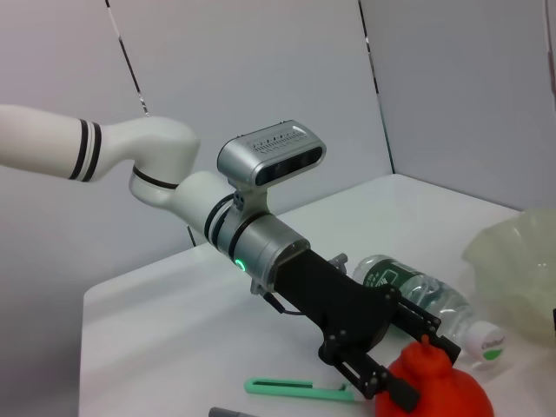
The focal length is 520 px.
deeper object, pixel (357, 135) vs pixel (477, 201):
Pixel (357, 135).
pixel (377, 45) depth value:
90.6 cm.
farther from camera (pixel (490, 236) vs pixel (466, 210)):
Pixel (466, 210).
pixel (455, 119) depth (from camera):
77.5 cm.
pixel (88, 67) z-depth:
80.2 cm.
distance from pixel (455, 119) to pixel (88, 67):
55.4 cm.
